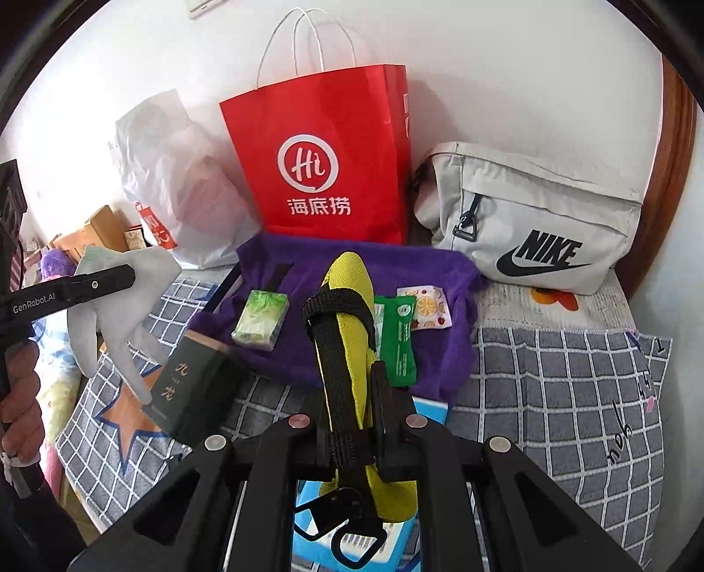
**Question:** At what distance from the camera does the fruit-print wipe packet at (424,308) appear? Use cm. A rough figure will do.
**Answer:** 33

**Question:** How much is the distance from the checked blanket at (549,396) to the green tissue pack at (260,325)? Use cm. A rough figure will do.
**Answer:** 35

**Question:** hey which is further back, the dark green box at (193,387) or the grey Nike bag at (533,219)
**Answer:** grey Nike bag

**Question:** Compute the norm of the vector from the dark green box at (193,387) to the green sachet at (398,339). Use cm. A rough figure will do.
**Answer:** 23

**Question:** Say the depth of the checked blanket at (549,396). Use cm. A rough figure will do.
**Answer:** 24

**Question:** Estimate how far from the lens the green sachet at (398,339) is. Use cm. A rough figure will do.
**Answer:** 30

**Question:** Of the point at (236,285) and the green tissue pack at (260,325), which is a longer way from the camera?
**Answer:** point at (236,285)

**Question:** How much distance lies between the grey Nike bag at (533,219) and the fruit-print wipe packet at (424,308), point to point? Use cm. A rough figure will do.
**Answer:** 18

